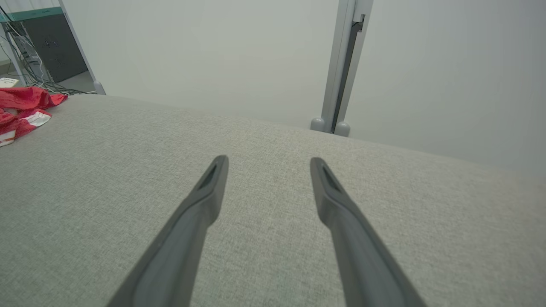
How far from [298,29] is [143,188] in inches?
18.57

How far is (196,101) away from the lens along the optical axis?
0.74 metres

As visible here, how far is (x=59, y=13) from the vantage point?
4.635 feet

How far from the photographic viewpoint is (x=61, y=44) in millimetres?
1502

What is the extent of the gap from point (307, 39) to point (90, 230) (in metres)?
0.52

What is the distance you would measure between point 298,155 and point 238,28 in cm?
44.3

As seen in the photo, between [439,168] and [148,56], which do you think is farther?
[148,56]

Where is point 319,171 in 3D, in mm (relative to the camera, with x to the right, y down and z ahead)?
(22, 9, 93)

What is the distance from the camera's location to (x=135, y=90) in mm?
829

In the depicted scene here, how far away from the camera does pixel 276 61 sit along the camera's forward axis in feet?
1.81

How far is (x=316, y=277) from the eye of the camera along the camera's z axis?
0.14m

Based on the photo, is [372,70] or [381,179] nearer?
[381,179]

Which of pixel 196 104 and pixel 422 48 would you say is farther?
pixel 196 104

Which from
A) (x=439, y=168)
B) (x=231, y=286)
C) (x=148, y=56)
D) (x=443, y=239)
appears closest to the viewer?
(x=231, y=286)

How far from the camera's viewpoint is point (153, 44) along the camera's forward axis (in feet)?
2.19

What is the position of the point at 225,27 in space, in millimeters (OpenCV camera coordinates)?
(-123, -329, 551)

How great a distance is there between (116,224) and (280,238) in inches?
5.59

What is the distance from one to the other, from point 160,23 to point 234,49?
255mm

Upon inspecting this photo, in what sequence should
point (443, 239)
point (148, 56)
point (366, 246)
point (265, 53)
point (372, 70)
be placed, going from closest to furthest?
point (366, 246) → point (443, 239) → point (372, 70) → point (265, 53) → point (148, 56)

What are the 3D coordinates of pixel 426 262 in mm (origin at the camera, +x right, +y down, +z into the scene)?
(118, 85, 153)

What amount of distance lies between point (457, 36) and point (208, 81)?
0.63 meters

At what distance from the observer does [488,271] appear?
0.481 feet

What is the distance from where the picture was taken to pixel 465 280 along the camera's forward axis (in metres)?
0.14
